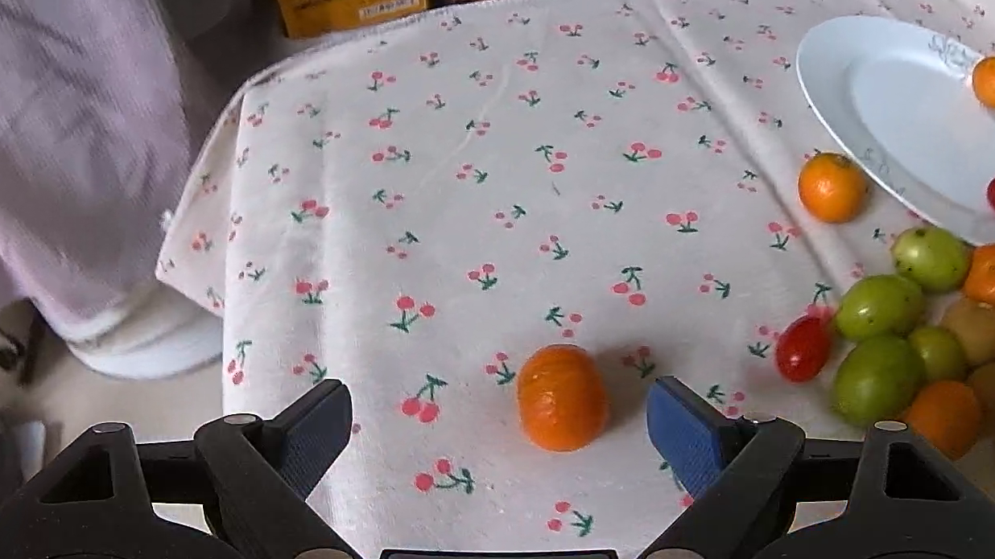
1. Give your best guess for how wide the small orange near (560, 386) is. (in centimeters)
Maybe 2.6 centimeters.
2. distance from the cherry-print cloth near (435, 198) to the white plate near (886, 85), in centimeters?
Looks like 27.0 centimeters.
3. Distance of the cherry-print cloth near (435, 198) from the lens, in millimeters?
The depth is 258 millimeters.
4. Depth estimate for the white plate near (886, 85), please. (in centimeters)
29.4 centimeters.
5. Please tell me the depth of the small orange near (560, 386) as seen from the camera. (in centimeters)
Depth: 16.9 centimeters.
